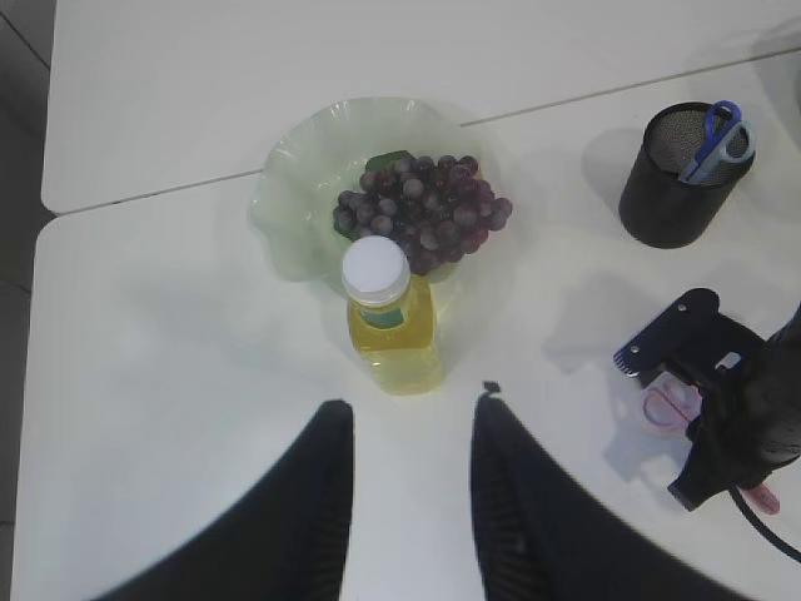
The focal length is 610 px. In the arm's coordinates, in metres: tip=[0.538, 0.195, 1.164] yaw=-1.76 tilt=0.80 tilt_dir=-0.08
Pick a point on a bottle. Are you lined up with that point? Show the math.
Bottle: at (391, 318)
Where the gripper would land if lowered vertically: (461, 539)
Error right in the picture ~ -0.038 m
Error up in the picture ~ 0.126 m
Picture right, in the arm's axes = (cos(yaw), sin(yaw)) = (cos(-1.76), sin(-1.76)) = (-0.188, -0.982)
Picture up, in the arm's axes = (-sin(yaw), cos(yaw)) = (0.982, -0.188)
Move = error right * picture right + error up * picture up = -0.038 * (-0.188, -0.982) + 0.126 * (0.982, -0.188) = (0.131, 0.014) m
Target = tip + move = (0.538, 0.195) + (0.131, 0.014) = (0.669, 0.209) m
Distance to move = sqrt(0.131**2 + 0.014**2) = 0.132 m
Lined up (within 0.02 m)? 0.132 >= 0.02, so no
